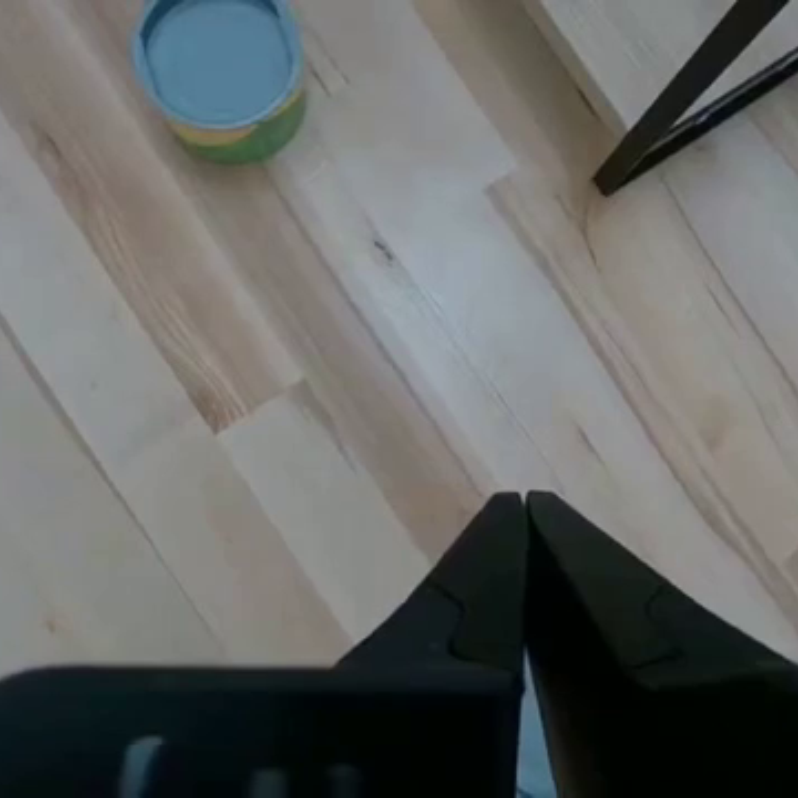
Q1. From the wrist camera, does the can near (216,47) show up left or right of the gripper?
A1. left

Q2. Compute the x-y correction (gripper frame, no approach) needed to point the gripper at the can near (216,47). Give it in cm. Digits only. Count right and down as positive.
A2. [-10.7, -9.0]

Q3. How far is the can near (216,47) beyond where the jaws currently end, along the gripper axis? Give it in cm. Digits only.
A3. 22.0

